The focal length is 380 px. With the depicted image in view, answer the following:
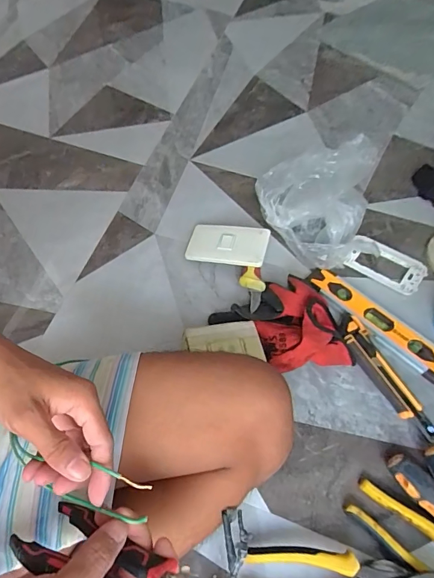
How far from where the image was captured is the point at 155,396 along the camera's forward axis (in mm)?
343

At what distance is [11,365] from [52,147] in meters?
0.645

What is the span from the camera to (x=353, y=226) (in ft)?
2.135

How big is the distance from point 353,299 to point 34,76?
852 mm

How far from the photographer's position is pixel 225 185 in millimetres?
744

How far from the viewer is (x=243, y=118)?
2.875ft

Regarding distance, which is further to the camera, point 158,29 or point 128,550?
point 158,29

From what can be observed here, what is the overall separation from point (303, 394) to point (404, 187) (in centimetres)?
44.7

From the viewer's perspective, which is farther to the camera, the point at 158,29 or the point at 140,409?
the point at 158,29

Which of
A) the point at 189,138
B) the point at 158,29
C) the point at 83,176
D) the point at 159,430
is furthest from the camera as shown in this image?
the point at 158,29

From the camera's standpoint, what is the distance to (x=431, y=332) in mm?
589

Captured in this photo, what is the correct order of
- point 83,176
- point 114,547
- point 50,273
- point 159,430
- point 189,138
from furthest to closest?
1. point 189,138
2. point 83,176
3. point 50,273
4. point 159,430
5. point 114,547

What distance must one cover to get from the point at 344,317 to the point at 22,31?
1.126 m

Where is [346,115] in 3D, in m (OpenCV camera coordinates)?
(0.244, -0.340, 0.895)

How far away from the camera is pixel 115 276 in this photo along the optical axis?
0.605 m

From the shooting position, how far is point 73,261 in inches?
23.96

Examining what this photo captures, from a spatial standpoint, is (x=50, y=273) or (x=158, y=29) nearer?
(x=50, y=273)

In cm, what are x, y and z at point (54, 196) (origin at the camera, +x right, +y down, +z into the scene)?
(-30.4, -16.7, 68.8)

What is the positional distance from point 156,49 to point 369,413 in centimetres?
94.9

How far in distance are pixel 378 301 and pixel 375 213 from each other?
0.178 m

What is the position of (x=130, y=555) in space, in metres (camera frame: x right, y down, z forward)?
(-0.062, 0.191, 0.247)

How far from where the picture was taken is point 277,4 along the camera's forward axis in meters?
1.201

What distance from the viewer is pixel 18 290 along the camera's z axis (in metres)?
0.563
